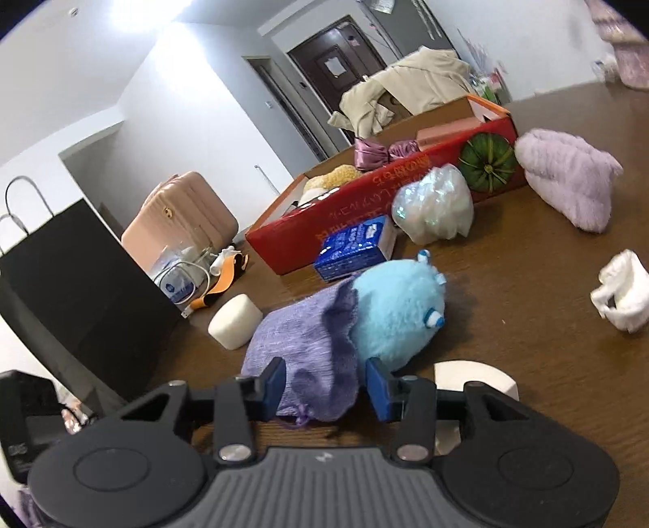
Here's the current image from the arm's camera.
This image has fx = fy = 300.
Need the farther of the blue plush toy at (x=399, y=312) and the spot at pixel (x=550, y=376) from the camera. blue plush toy at (x=399, y=312)
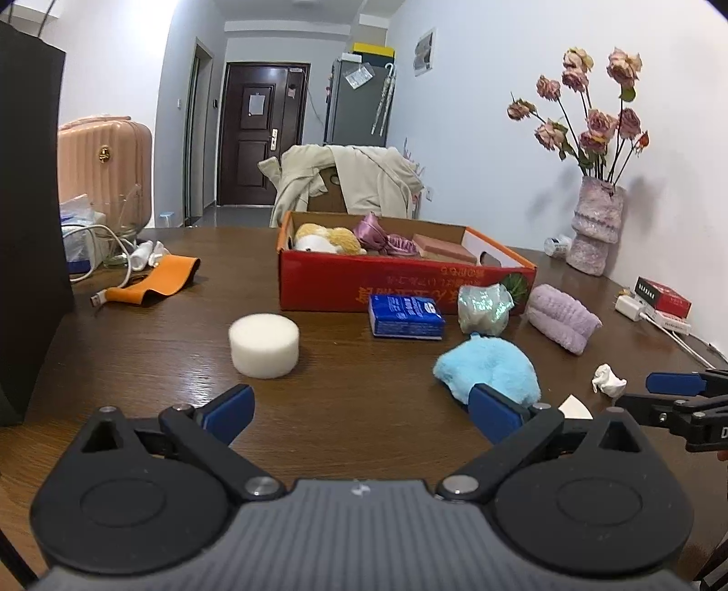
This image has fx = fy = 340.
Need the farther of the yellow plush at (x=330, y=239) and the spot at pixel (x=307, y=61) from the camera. spot at pixel (x=307, y=61)
